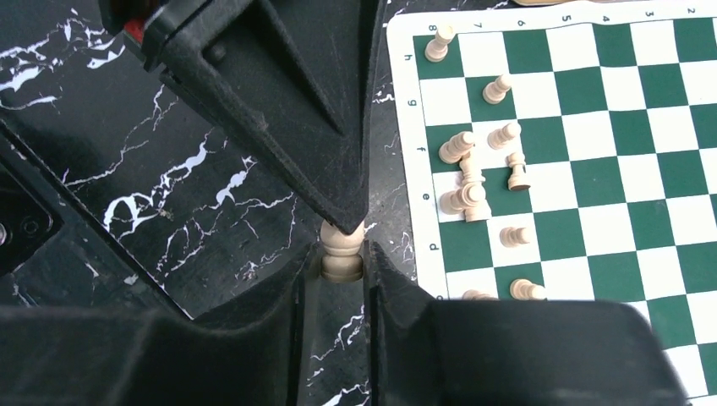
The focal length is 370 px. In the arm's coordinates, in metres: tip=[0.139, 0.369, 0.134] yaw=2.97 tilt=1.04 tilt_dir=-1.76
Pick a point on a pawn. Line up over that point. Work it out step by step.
Pawn: at (436, 48)
Spot straight below the gripper: (339, 250)
Error right in the image ≈ 0.072 m
Error up in the image ≈ 0.154 m
Image right, in the arm's axes = (cos(yaw), sin(yaw)) = (cos(2.97), sin(2.97)) = (-0.985, 0.171)
Image up, in the arm's axes = (-sin(yaw), cos(yaw)) = (-0.171, -0.985)
Move = error right * image right + error up * image up = 0.072 * (-0.985, 0.171) + 0.154 * (-0.171, -0.985) = (-0.097, -0.139) m
Goal = tip + move = (0.139, 0.369) + (-0.097, -0.139) = (0.042, 0.230) m
Distance to move = sqrt((-0.097)^2 + (-0.139)^2) = 0.169 m
Already lined up (within 0.02 m)? 0.169 >= 0.02, so no
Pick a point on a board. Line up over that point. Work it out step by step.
Board: at (610, 63)
Spot straight below the gripper: (339, 250)
Error right in the image ≈ 0.220 m
Error up in the image ≈ 0.154 m
Image right, in the arm's axes = (cos(yaw), sin(yaw)) = (cos(2.97), sin(2.97)) = (-0.985, 0.171)
Image up, in the arm's axes = (-sin(yaw), cos(yaw)) = (-0.171, -0.985)
Move = error right * image right + error up * image up = 0.220 * (-0.985, 0.171) + 0.154 * (-0.171, -0.985) = (-0.243, -0.114) m
Goal = tip + move = (0.139, 0.369) + (-0.243, -0.114) = (-0.104, 0.255) m
Distance to move = sqrt((-0.243)^2 + (-0.114)^2) = 0.268 m
Already lined up (within 0.02 m)? 0.268 >= 0.02, so no
